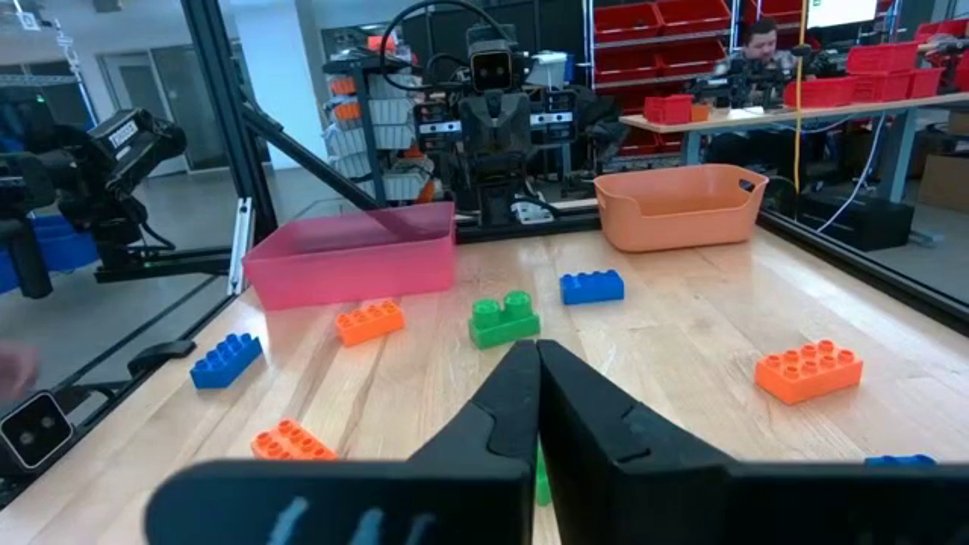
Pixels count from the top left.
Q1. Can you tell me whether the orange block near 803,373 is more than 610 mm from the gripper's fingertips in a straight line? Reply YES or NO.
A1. NO

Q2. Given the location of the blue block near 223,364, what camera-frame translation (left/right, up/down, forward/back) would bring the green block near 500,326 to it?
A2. 247 mm to the left; 33 mm down; 15 mm back

